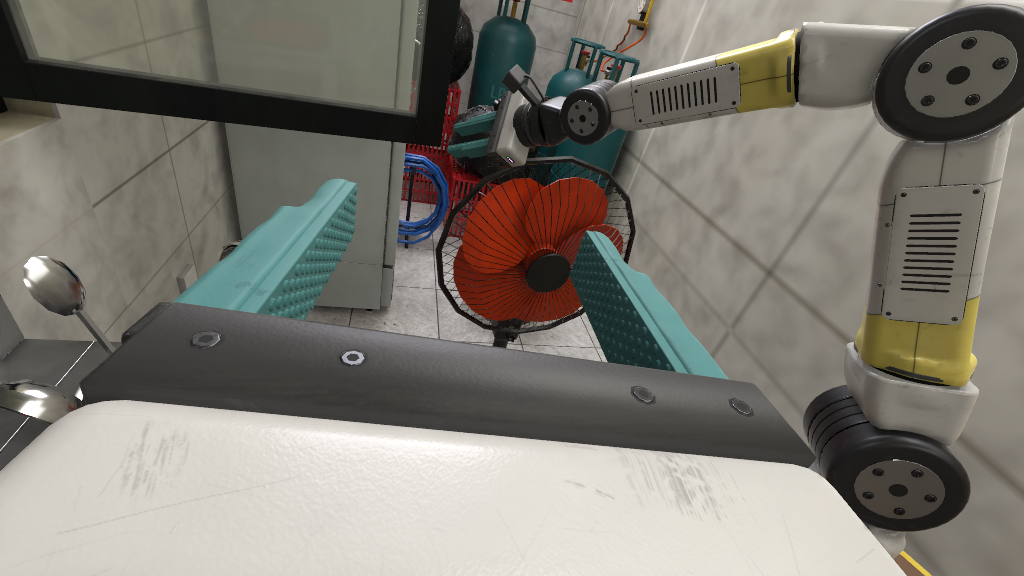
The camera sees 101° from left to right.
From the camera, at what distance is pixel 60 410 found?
1.003 ft

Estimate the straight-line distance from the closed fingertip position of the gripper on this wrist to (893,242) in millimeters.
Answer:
440

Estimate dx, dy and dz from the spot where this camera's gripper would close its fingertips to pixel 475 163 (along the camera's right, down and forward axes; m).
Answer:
(-0.210, -0.752, 2.451)

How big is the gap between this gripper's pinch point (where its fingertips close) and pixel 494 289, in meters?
0.749

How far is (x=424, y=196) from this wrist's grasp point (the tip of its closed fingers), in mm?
3280

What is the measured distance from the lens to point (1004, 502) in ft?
2.989

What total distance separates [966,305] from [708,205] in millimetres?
1572

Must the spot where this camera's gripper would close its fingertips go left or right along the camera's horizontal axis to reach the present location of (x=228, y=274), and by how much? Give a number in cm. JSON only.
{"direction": "left", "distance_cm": 4.6}

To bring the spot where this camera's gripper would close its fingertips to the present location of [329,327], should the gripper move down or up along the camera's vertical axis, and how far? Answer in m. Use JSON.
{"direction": "down", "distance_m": 0.030}

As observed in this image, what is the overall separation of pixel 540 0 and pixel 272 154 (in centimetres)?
278.7

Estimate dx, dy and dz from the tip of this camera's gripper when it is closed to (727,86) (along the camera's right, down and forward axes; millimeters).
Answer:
(250, -194, 273)

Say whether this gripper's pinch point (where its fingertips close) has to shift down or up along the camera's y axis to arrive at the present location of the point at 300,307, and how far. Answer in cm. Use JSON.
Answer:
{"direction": "down", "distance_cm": 2.9}

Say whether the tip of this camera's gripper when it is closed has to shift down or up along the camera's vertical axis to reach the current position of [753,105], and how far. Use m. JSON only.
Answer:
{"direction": "up", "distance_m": 0.172}

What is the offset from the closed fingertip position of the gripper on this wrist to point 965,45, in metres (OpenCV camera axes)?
(0.378, -0.169, 0.153)

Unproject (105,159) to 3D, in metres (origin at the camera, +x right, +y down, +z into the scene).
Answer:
(-0.920, -0.291, 0.957)

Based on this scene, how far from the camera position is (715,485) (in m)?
0.061

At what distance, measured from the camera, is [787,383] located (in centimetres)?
142.0

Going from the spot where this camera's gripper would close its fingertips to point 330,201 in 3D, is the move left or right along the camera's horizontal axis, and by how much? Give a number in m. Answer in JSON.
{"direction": "left", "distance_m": 0.045}

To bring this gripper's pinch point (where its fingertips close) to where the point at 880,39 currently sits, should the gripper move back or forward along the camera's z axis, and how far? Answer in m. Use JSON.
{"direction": "forward", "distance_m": 0.191}

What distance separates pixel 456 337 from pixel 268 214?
3.190ft
